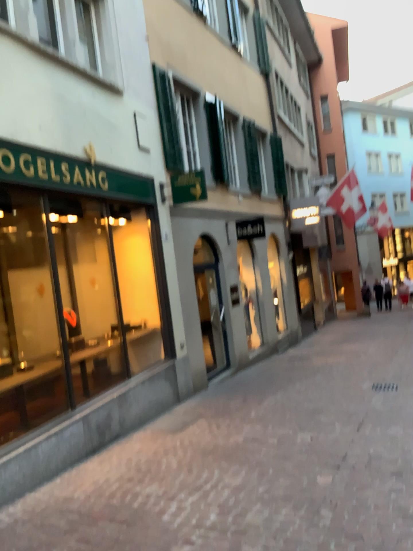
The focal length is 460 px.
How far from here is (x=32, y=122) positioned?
14.0ft

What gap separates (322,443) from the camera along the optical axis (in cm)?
433

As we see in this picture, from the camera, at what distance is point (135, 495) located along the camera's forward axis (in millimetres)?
3588

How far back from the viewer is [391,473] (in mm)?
3557

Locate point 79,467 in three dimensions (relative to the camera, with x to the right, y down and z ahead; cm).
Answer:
(-119, 186, 434)

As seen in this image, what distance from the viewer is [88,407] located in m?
4.75

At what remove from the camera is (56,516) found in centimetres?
335

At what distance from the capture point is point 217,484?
3627 mm

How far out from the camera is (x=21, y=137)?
421 centimetres

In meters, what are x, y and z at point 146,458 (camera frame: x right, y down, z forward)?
(-0.56, 1.79, 4.37)

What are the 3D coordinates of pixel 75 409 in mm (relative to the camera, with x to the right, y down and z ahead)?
(-1342, 1436, 4738)

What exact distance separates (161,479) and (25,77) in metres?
3.78

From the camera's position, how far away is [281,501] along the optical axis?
323 centimetres

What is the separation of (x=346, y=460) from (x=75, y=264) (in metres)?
3.26
